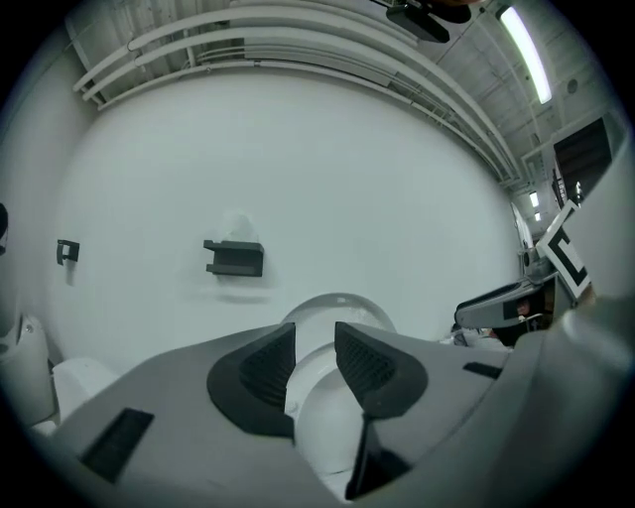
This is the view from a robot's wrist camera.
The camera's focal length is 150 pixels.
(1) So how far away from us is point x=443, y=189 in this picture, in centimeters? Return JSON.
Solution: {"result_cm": 80.7}
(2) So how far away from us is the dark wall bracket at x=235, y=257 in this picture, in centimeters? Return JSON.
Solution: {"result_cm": 44.5}
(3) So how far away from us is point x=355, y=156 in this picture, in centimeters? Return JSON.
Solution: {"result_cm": 65.7}
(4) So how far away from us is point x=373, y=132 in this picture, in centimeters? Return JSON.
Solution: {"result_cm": 73.8}
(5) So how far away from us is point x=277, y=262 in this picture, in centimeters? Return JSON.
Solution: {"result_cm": 49.3}
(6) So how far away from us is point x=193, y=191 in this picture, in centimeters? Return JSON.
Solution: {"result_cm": 46.0}
